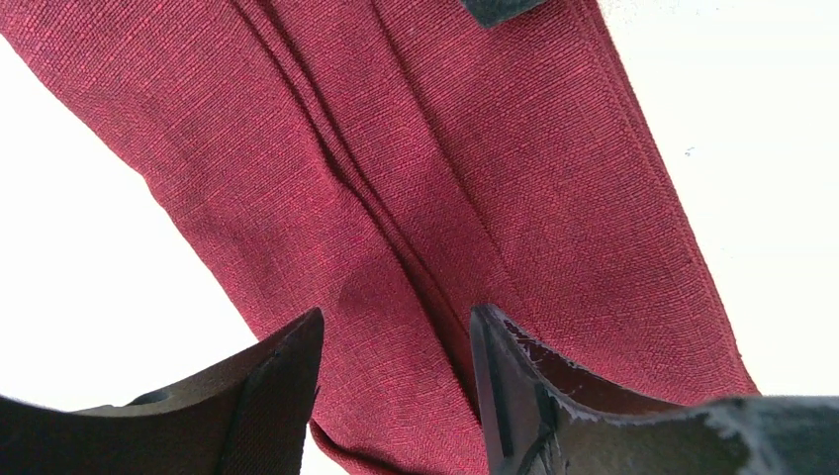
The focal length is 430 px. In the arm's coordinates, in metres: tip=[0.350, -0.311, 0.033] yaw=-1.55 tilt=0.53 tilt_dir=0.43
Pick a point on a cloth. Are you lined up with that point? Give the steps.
Cloth: at (394, 157)
Where the gripper would land: (408, 305)
Error right in the picture ≈ -0.005 m
Error up in the picture ≈ 0.053 m
Picture right, in the arm's axes = (cos(yaw), sin(yaw)) = (cos(-1.55), sin(-1.55)) = (0.021, -1.000)
Picture up, in the arm's axes = (-sin(yaw), cos(yaw)) = (1.000, 0.021)
Move = error right × picture right + error up × picture up = -0.005 × (0.021, -1.000) + 0.053 × (1.000, 0.021) = (0.053, 0.006) m
Goal = tip + move = (0.350, -0.311) + (0.053, 0.006) = (0.403, -0.305) m
Distance to move = √(0.053² + 0.006²) = 0.053 m
Lined up (within 0.02 m)? 0.053 ≥ 0.02, so no
